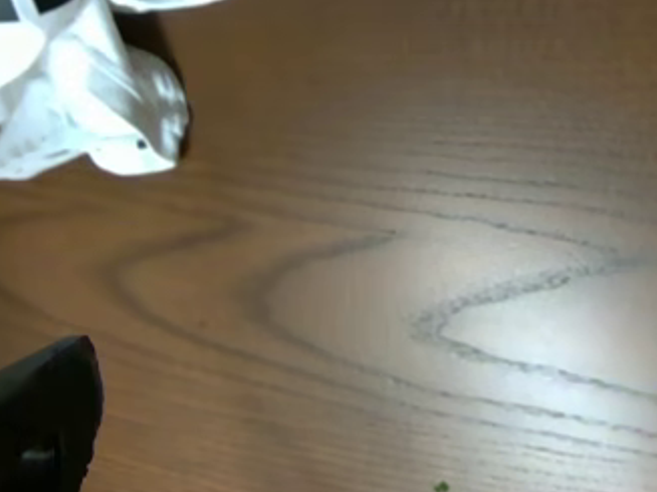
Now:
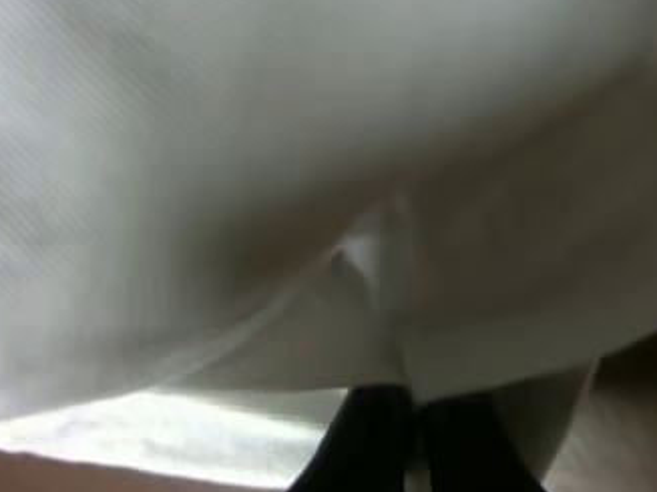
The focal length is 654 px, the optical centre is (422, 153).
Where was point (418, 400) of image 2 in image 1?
on the gripper
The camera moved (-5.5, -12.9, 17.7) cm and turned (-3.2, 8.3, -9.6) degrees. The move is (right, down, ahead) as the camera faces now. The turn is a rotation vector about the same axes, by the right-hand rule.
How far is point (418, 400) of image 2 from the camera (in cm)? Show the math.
In image 1: it moves with the camera, so can't triangulate
Depth by eye ≈ 7.6 cm
